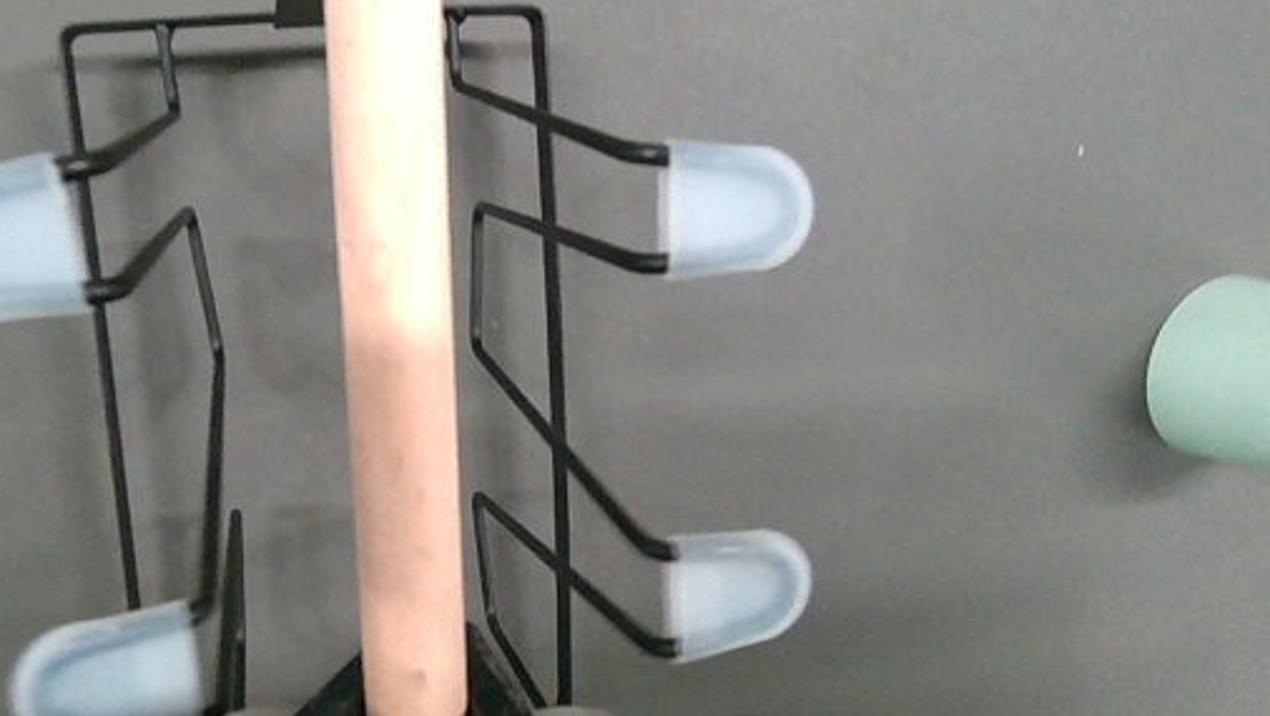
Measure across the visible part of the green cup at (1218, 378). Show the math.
Real span: about 7.2 cm
Edges: (1218, 280), (1218, 458)
Span in pixels = 458 - 280 = 178 px
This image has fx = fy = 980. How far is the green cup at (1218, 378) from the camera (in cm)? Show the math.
Distance = focal length * real span / span in pixels = 980 * 7.2 / 178 = 39.6 cm
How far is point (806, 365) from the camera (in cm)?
35.8
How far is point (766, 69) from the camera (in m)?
0.337
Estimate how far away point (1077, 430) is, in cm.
39.2
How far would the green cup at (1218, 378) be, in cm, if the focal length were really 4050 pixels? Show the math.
Distance = focal length * real span / span in pixels = 4050 * 7.2 / 178 = 163.8 cm
